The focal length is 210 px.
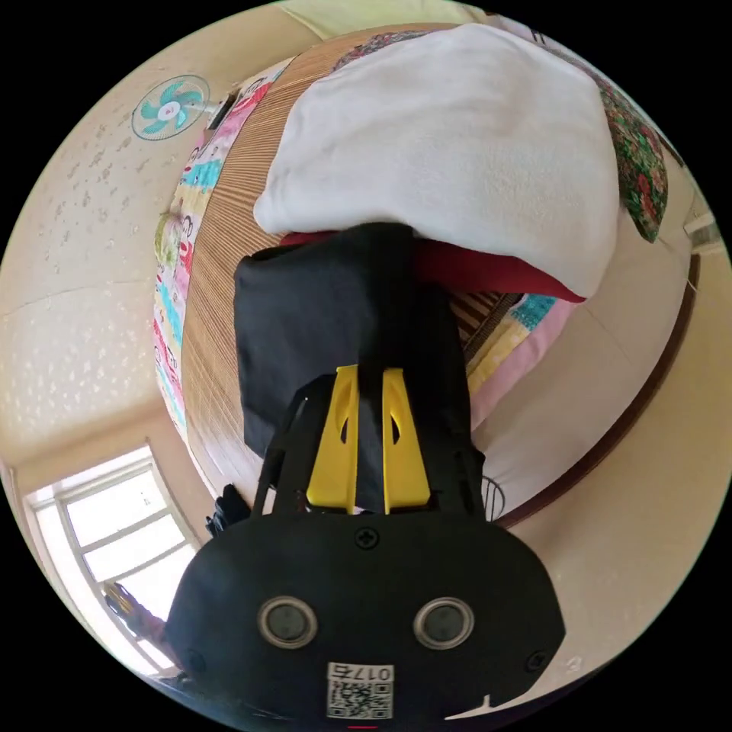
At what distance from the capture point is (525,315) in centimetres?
15.9

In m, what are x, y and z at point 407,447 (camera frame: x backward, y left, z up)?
(-0.075, -0.014, -0.027)

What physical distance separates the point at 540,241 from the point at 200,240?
2.392ft

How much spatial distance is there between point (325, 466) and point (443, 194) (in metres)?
0.129

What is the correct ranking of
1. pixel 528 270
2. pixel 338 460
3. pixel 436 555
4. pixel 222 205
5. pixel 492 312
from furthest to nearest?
pixel 222 205
pixel 492 312
pixel 528 270
pixel 338 460
pixel 436 555

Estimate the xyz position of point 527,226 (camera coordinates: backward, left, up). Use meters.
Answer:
(-0.067, -0.072, 0.067)

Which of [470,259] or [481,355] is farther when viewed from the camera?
[481,355]

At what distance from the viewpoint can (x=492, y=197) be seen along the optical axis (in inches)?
2.65

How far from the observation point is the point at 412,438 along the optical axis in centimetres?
7.8

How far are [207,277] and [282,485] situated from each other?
59.4 cm

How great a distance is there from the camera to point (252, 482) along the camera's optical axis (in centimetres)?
53.7

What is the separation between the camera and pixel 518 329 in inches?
6.46

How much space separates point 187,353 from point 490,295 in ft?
2.885

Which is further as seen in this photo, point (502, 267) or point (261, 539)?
point (502, 267)

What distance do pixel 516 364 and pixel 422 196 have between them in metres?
0.172

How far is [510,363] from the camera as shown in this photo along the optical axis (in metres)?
0.181

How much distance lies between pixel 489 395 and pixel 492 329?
0.225ft

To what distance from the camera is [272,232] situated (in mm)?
214

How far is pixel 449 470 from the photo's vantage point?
66 millimetres

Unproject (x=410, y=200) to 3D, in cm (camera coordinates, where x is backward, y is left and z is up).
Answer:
(-9.1, -2.2, 9.1)

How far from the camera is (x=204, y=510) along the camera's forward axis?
3.785 ft

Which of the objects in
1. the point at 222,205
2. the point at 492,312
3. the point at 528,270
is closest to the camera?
the point at 528,270

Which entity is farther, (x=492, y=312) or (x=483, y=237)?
(x=492, y=312)
